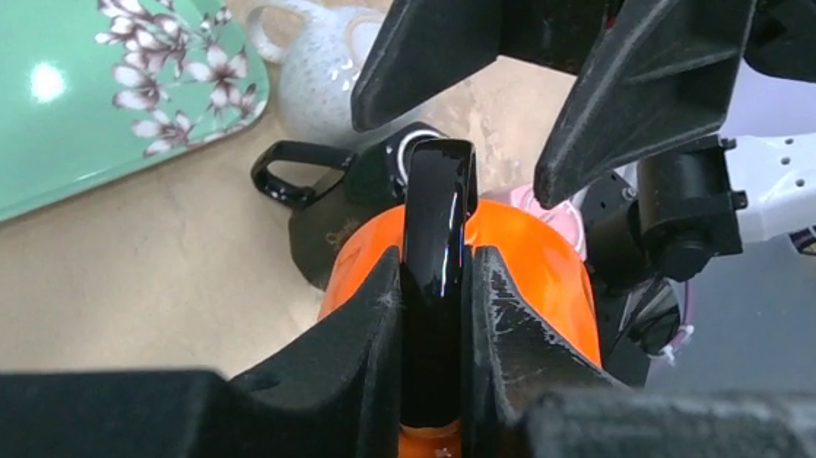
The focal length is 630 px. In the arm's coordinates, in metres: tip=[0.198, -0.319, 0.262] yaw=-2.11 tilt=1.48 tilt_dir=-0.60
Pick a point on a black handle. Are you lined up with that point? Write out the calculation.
Black handle: at (440, 199)
Where the gripper would land if lowered vertically: (195, 444)
Offset right in the picture ~ -0.010 m, ignoring height (the point only appears right of the landing spot because of the viewpoint)
Offset up in the picture ~ 0.008 m
Picture right, in the arm's axes = (cos(yaw), sin(yaw)) = (cos(-2.11), sin(-2.11)) = (-0.513, -0.858)
Picture up, in the arm's axes = (-sin(yaw), cos(yaw)) = (0.858, -0.513)
Move = offset right * picture right + offset up * picture up = -0.010 * (-0.513, -0.858) + 0.008 * (0.858, -0.513) = (0.012, 0.004) m
Goal = tip + move = (0.198, -0.319) + (0.012, 0.004) = (0.210, -0.315) m
Distance to move = sqrt(0.012**2 + 0.004**2) = 0.013 m
Lined up (within 0.02 m)? 0.013 < 0.02, so yes
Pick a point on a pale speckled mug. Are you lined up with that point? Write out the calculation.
Pale speckled mug: at (320, 61)
Where the gripper would land if lowered vertically: (195, 444)
Offset right in the picture ~ 0.002 m
Offset up in the picture ~ 0.202 m
Picture right, in the arm's axes = (cos(yaw), sin(yaw)) = (cos(-2.11), sin(-2.11)) = (-0.513, -0.858)
Picture up, in the arm's axes = (-sin(yaw), cos(yaw)) = (0.858, -0.513)
Move = offset right * picture right + offset up * picture up = 0.002 * (-0.513, -0.858) + 0.202 * (0.858, -0.513) = (0.172, -0.105) m
Goal = tip + move = (0.198, -0.319) + (0.172, -0.105) = (0.370, -0.424) m
Distance to move = sqrt(0.172**2 + (-0.105)**2) = 0.202 m
Lined up (within 0.02 m)? 0.202 >= 0.02, so no
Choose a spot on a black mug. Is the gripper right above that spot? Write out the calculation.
Black mug: at (355, 193)
Where the gripper would land if lowered vertically: (195, 444)
Offset right in the picture ~ 0.034 m
Offset up in the picture ~ 0.116 m
Picture right, in the arm's axes = (cos(yaw), sin(yaw)) = (cos(-2.11), sin(-2.11)) = (-0.513, -0.858)
Picture up, in the arm's axes = (-sin(yaw), cos(yaw)) = (0.858, -0.513)
Move = offset right * picture right + offset up * picture up = 0.034 * (-0.513, -0.858) + 0.116 * (0.858, -0.513) = (0.082, -0.089) m
Goal = tip + move = (0.198, -0.319) + (0.082, -0.089) = (0.280, -0.408) m
Distance to move = sqrt(0.082**2 + (-0.089)**2) = 0.121 m
Lined up (within 0.02 m)? 0.121 >= 0.02, so no
